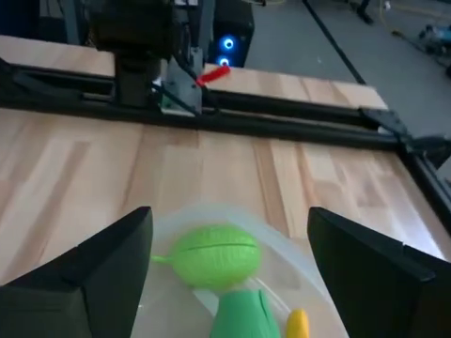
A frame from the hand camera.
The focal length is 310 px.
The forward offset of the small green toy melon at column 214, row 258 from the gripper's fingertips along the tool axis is 8.1 cm.
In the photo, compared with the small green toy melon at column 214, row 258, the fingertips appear higher.
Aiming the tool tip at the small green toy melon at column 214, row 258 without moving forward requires 0.8 cm left and 7.8 cm down.
